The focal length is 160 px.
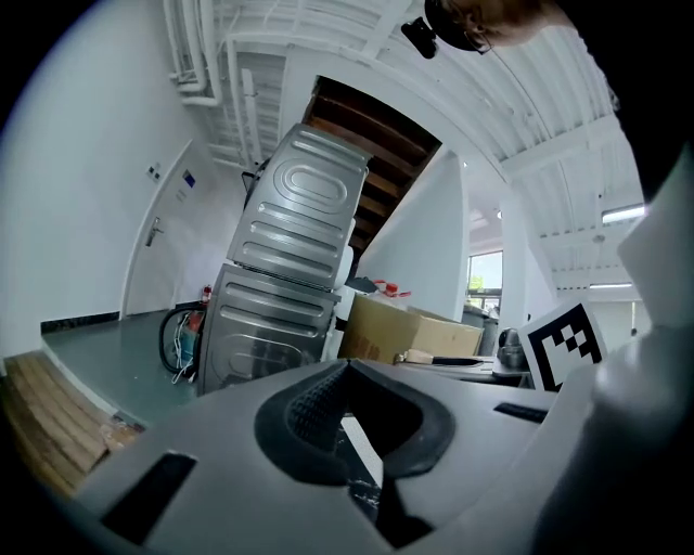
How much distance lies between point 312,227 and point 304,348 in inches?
20.68

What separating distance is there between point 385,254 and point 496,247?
19.839 ft

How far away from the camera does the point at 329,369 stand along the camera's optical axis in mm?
94

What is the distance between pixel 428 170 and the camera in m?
1.473

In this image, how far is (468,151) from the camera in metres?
1.051

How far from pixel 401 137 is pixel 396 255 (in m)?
1.193

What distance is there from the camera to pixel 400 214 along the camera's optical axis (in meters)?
1.886

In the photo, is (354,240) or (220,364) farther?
(354,240)

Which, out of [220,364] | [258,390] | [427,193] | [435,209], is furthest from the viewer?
[427,193]

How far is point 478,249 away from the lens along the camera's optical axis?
545.4 centimetres

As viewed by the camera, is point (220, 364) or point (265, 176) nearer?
point (220, 364)

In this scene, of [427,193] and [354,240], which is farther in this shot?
[354,240]

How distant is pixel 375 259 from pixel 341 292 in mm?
992

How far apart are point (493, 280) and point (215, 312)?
7.530m

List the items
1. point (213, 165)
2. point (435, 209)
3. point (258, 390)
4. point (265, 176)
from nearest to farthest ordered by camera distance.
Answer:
1. point (258, 390)
2. point (265, 176)
3. point (435, 209)
4. point (213, 165)

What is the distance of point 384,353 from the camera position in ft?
2.022

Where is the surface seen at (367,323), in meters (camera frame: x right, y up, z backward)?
(0.097, -0.224, -0.786)

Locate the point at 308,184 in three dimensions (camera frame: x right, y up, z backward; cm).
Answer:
(-17.9, 43.1, -68.3)

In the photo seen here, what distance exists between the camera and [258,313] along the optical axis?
0.594 meters

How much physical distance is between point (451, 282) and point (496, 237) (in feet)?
18.744

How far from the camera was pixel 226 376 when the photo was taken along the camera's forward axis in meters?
0.524

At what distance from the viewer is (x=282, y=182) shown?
64.0 centimetres

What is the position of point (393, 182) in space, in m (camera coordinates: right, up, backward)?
(0.507, 1.063, -1.629)
